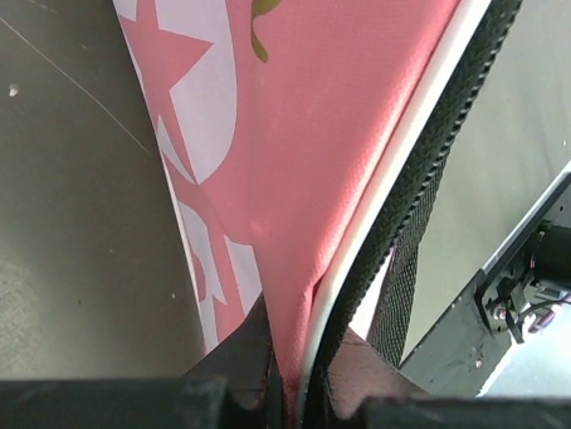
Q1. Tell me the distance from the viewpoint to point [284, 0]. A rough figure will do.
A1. Approx. 9 centimeters.

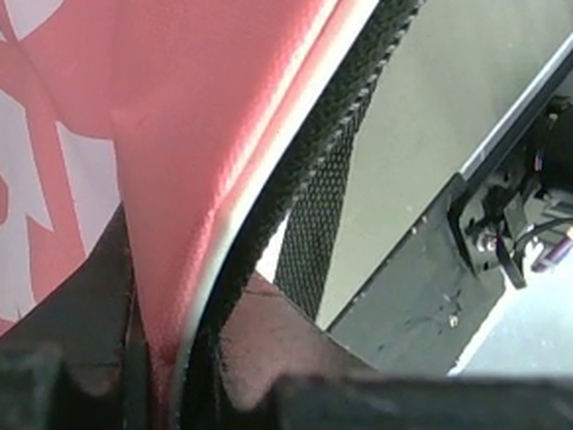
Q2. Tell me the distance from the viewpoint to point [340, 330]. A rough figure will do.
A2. Approx. 43 centimeters.

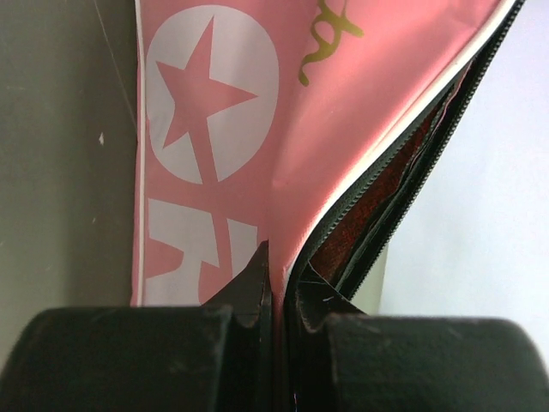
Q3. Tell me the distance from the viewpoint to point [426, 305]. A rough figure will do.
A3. Approx. 73 centimeters.

